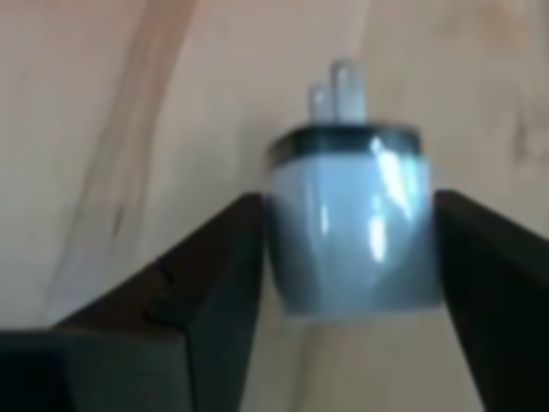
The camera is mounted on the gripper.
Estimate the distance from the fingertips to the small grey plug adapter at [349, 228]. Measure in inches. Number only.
0.3

